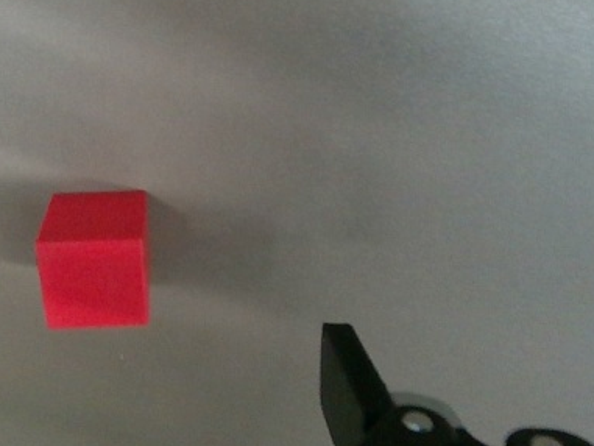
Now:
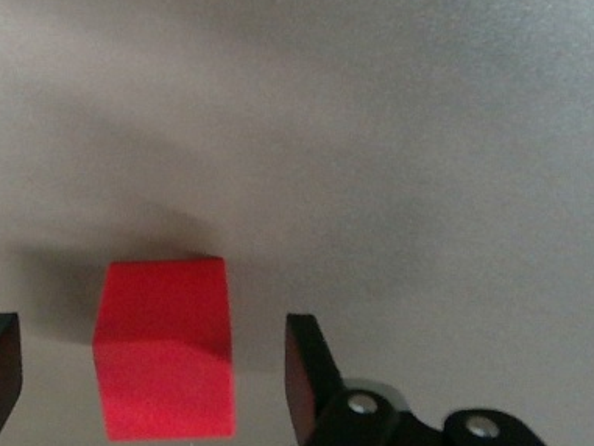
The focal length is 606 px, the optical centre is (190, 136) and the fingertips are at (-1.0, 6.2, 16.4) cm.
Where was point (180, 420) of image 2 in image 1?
[104, 311]
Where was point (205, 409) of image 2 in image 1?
[124, 302]
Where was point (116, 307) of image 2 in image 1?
[55, 223]
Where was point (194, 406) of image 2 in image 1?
[116, 299]
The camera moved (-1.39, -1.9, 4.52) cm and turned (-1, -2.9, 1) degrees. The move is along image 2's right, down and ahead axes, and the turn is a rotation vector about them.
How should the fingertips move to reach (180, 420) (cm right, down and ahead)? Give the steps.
Match in image 1: (104, 311)
Lens distortion: small
Corrected for the turn = (104, 311) rotated by (1, 2.9, -1) degrees = (138, 300)
Disparity in y = 300 - 420 = -120 px
Pixels from centre = 300 - 136 = 164 px
Depth = (focal length * move down - pixels from centre * move ahead) / disparity = (606 * (-1.9) - 164 * 4.52) / (-120) = (-1151.4 - 741.28) / (-120) = -1892.68 / (-120) = 15.8 cm
Right of the camera = (x - centre x) * depth / focal length = (180 - 190) * 15.8 / 606 = -0.3 cm
Down from the camera = (y - centre y) * depth / focal length = (420 - 136) * 15.8 / 606 = 7.4 cm
Offset = (right, down, depth) - fingertips = (-0.3, 7.4, 15.8) - (-1.0, 6.2, 16.4) = (0.7, 1.2, -0.6) cm
Between the fingers? maybe
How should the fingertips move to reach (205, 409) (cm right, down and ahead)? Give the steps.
Match in image 1: (124, 302)
Lens distortion: small
Corrected for the turn = (124, 302) rotated by (1, 2.9, -1) degrees = (158, 291)
Disparity in y = 291 - 409 = -118 px
Pixels from centre = 291 - 136 = 155 px
Depth = (focal length * move down - pixels from centre * move ahead) / disparity = (606 * (-1.9) - 155 * 4.52) / (-118) = (-1151.4 - 700.6) / (-118) = -1852 / (-118) = 15.7 cm
Right of the camera = (x - centre x) * depth / focal length = (205 - 190) * 15.7 / 606 = 0.4 cm
Down from the camera = (y - centre y) * depth / focal length = (409 - 136) * 15.7 / 606 = 7.1 cm
Offset = (right, down, depth) - fingertips = (0.4, 7.1, 15.7) - (-1.0, 6.2, 16.4) = (1.4, 0.9, -0.7) cm
Between the fingers? yes
